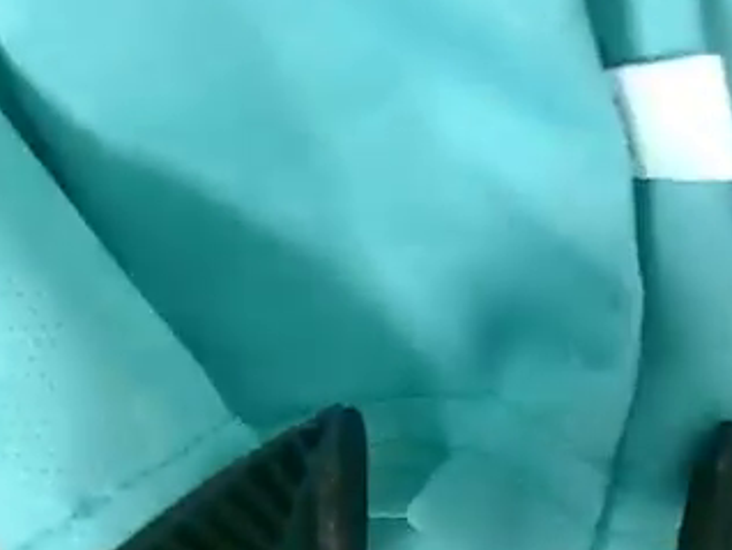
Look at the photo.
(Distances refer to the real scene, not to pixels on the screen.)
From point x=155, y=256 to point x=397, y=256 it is 3.4 cm.
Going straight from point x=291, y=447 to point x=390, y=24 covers 5.3 cm.
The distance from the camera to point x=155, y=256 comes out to 14.8 cm.
